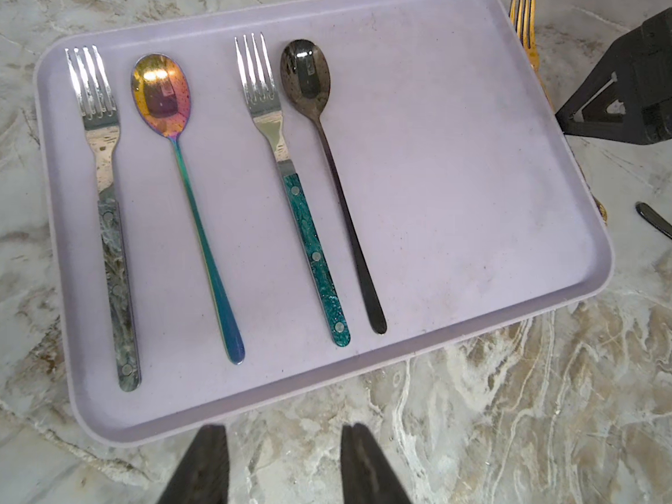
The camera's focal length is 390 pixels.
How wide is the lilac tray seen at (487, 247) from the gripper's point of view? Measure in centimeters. around 27.0cm
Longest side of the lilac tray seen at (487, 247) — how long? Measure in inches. around 15.4in
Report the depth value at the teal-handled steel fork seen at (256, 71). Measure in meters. around 0.305m
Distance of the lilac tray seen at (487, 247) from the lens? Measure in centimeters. around 28.7cm
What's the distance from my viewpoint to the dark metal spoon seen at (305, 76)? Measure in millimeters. around 290mm
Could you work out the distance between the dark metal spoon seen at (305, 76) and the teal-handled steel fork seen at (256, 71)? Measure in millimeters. around 42mm
